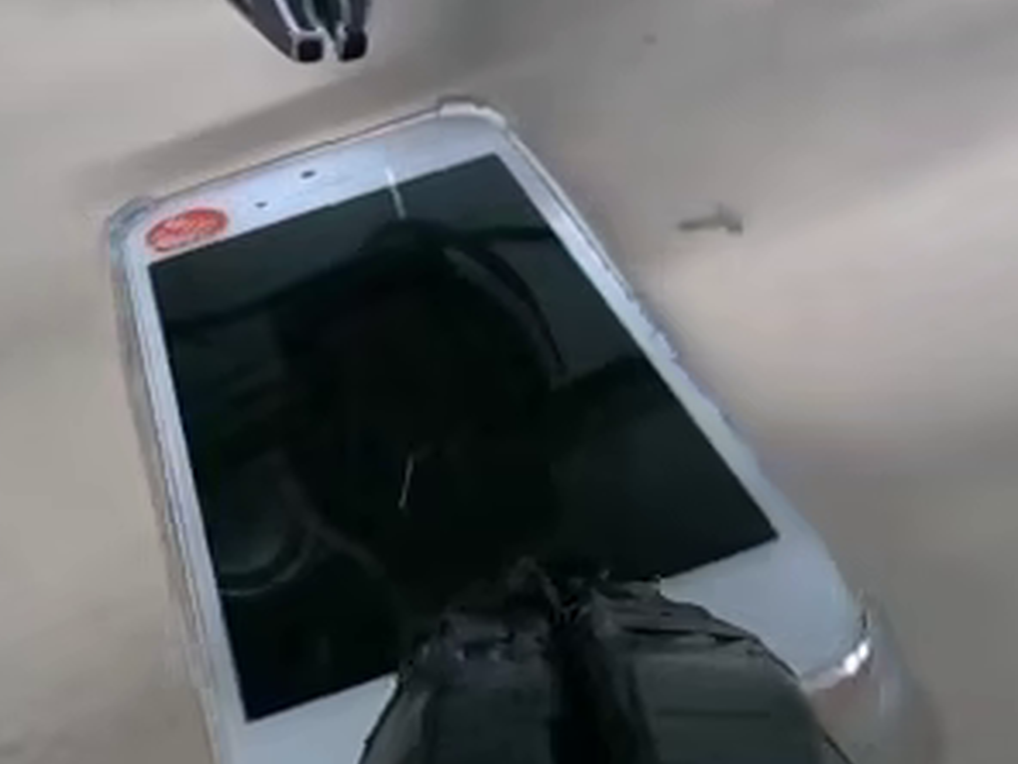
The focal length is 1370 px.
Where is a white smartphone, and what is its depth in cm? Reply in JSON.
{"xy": [414, 394], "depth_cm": 15.0}
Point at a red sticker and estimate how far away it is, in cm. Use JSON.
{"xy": [190, 228], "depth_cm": 18.0}
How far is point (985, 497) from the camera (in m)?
0.129
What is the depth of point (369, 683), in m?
0.123
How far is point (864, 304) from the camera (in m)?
0.152
